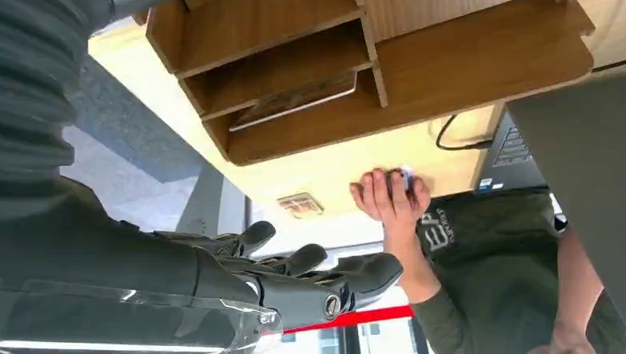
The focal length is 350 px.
Q: The point at [85, 106] is less than 0.9 m from camera, true? (Y/N)
A: N
Q: The point at [476, 7] is less than 0.08 m from camera, true? (Y/N)
A: N
Q: The point at [230, 108] is less than 0.3 m from camera, true? (Y/N)
A: Y
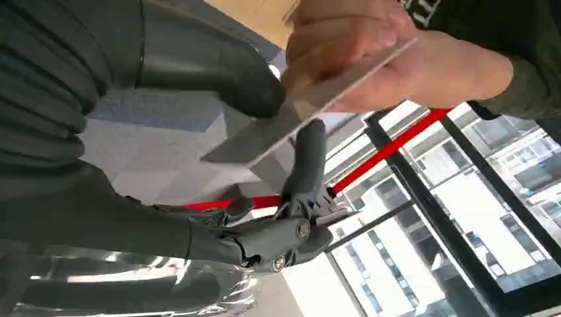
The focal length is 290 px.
Q: The point at [473, 167] is less than 5 m from camera, true? (Y/N)
A: Y
Q: The point at [544, 287] is less than 1 m from camera, true? (Y/N)
A: N
Q: The point at [416, 199] is less than 1.7 m from camera, true? (Y/N)
A: N
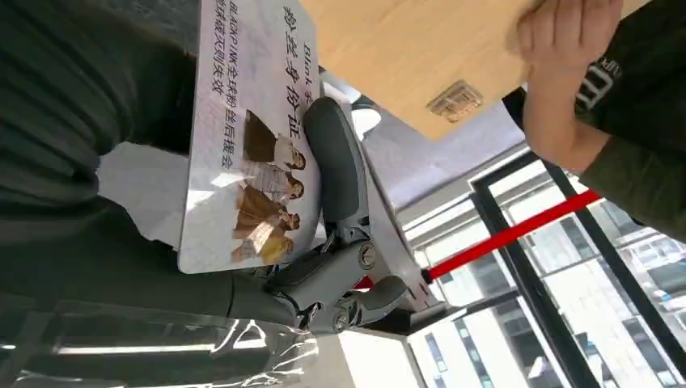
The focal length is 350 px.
Q: The point at [443, 212] is less than 8 m from camera, true? (Y/N)
A: Y
Q: The point at [601, 284] is less than 6.1 m from camera, true? (Y/N)
A: Y
Q: The point at [360, 112] is less than 1 m from camera, true? (Y/N)
A: N
